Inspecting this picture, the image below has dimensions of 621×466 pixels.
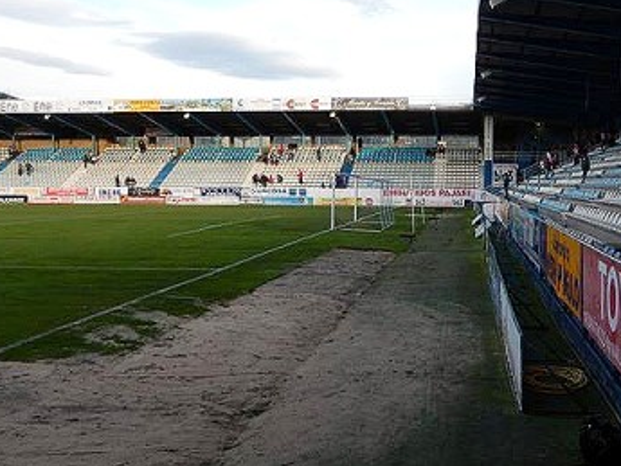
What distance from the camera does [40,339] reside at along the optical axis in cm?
1012

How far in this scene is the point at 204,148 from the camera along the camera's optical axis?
211 feet

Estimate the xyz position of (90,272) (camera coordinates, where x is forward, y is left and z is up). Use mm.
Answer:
(17278, 5203, -926)

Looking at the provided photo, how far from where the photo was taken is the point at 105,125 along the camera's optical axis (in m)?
65.8

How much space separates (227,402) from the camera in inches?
286

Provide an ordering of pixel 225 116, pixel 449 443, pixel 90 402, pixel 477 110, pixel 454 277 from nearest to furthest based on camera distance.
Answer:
pixel 449 443, pixel 90 402, pixel 454 277, pixel 477 110, pixel 225 116

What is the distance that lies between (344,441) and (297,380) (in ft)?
6.78

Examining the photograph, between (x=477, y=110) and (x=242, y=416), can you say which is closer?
(x=242, y=416)

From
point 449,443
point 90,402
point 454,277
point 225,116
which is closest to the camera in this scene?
point 449,443

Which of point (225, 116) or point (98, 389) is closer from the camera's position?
point (98, 389)

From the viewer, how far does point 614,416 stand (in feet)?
20.6

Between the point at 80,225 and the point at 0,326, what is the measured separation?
74.9ft

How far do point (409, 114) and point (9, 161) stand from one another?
124 ft

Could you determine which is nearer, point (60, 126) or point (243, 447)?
point (243, 447)

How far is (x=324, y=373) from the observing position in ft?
27.0

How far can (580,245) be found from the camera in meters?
7.86

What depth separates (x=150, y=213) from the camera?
145 ft

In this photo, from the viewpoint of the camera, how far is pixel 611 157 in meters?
30.4

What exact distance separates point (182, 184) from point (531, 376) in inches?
2113

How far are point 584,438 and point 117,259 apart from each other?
16.3 meters

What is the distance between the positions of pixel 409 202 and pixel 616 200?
36.7m

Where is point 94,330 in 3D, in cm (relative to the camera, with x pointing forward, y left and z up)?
(1068, 315, -142)

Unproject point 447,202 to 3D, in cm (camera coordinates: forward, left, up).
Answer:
(5269, -1048, 235)
